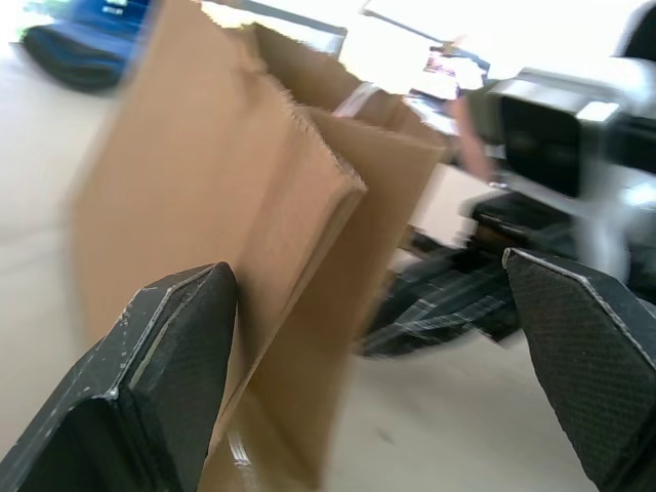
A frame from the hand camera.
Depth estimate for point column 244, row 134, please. Roughly 0.110 meters
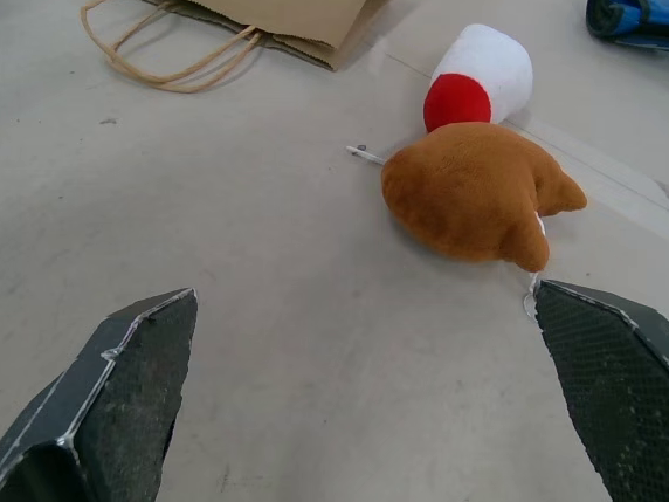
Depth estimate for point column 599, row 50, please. Roughly 0.458 meters
